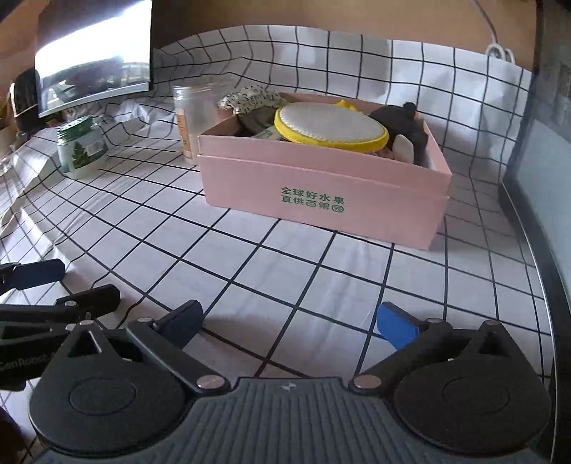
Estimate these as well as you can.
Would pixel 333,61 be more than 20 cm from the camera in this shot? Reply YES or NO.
YES
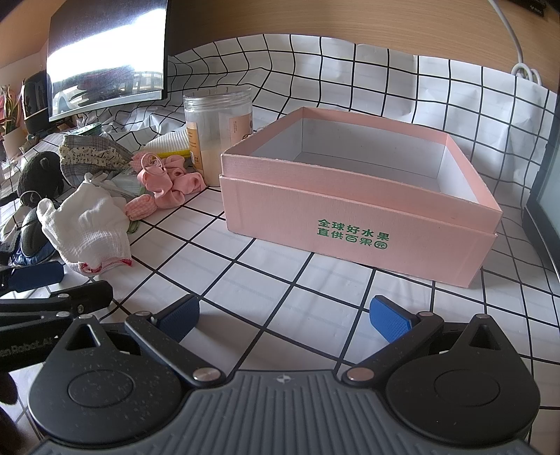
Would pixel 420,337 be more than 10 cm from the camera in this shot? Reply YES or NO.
NO
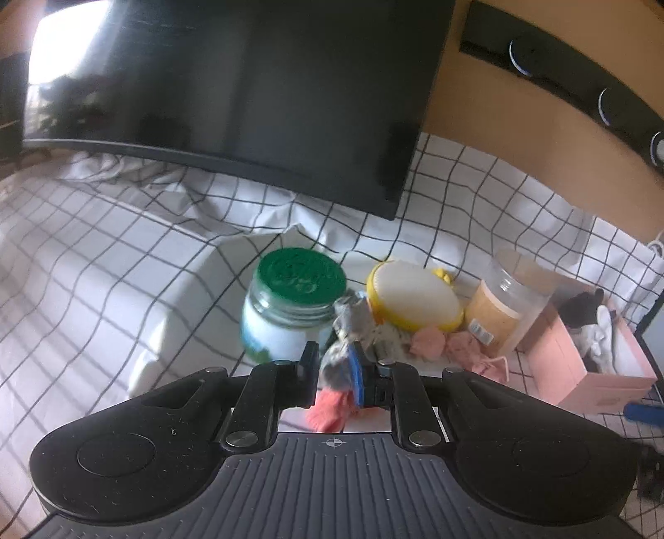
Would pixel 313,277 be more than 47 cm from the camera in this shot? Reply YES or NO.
NO
